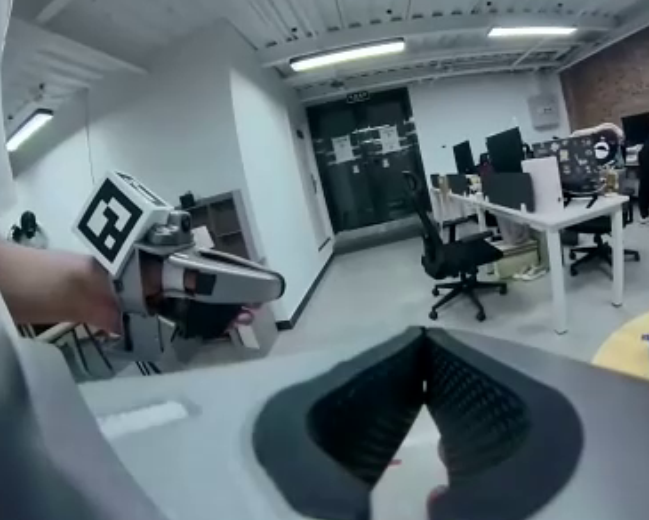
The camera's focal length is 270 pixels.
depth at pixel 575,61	2.3 m.
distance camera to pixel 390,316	2.3 m.
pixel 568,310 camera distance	1.3 m.
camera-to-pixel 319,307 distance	2.9 m.
